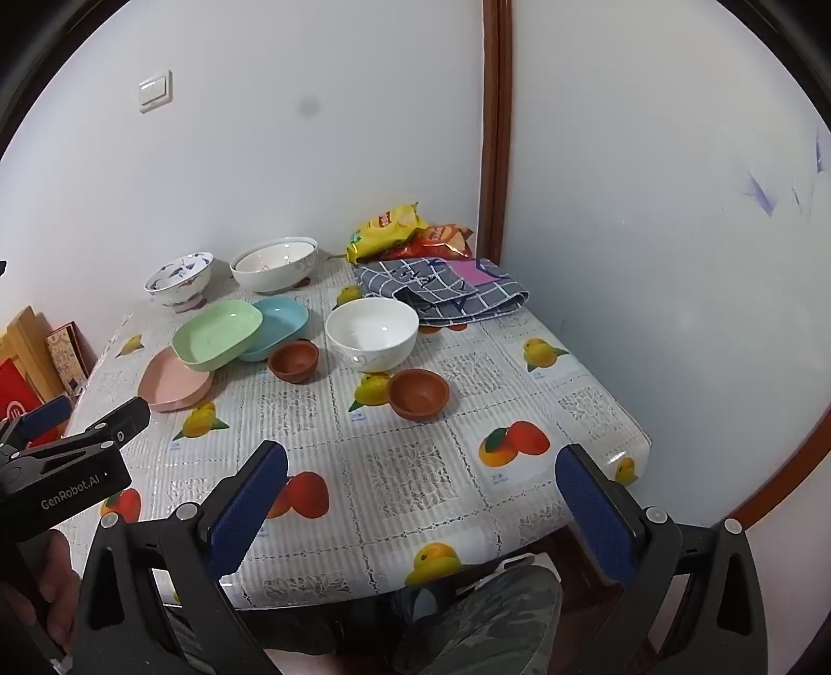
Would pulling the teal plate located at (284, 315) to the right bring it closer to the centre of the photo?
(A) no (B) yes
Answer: (B)
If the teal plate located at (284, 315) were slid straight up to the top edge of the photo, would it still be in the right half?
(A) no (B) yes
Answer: (A)
